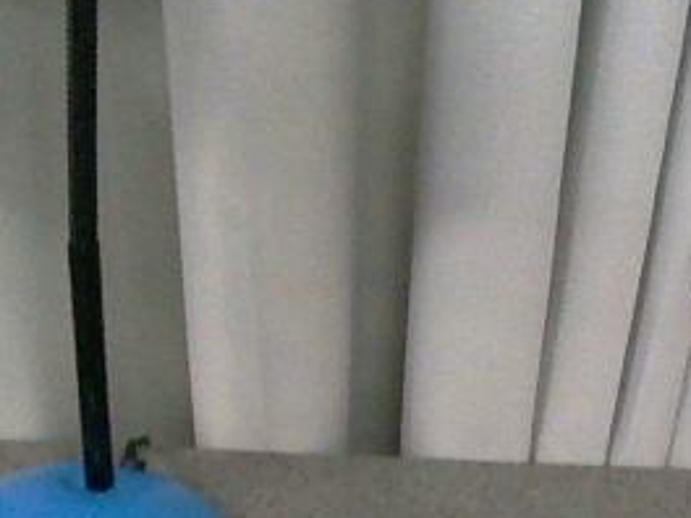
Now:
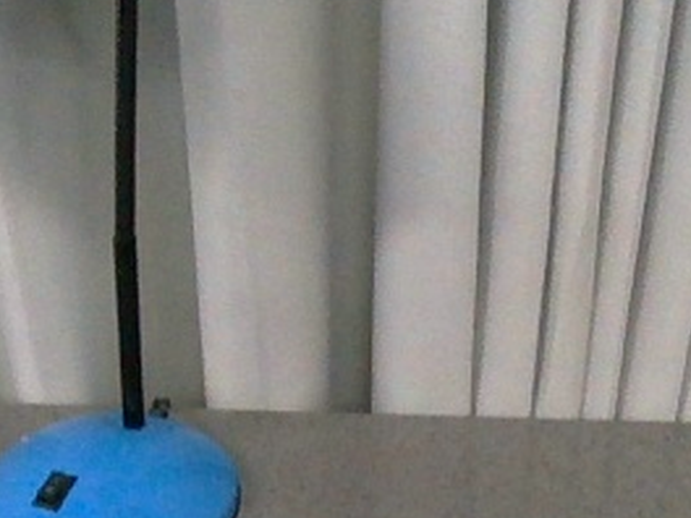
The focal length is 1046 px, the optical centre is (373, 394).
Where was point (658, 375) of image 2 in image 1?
out of view
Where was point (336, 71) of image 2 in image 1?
[371, 17]
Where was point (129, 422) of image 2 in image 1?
[93, 482]
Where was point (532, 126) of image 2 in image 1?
[639, 98]
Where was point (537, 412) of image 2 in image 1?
[613, 457]
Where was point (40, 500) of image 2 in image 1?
out of view
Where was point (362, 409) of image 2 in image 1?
[389, 446]
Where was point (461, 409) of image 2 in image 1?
[517, 453]
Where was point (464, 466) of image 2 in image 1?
out of view
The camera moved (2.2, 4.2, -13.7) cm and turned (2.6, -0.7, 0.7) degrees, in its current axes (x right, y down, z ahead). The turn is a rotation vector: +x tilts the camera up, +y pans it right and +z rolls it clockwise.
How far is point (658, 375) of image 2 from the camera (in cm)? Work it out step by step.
In image 1: out of view, so can't triangulate
Depth by eye ≈ 62.4 cm
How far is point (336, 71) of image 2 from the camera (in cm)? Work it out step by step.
In image 1: (371, 17)
Lens distortion: small
Without the rotation = (371, 17) rotated by (-2.6, 0.7, -0.7) degrees = (379, 70)
Disparity in x = 379 - 336 = 43 px
Pixels from centre = 379 - 373 = 6 px
Depth = (focal length * move right - pixels from centre * move ahead) / disparity = (1046 * 2.2 - 6 * (-13.7)) / 43 = (2301.2 - (-82.2)) / 43 = 2383.4 / 43 = 55.4 cm
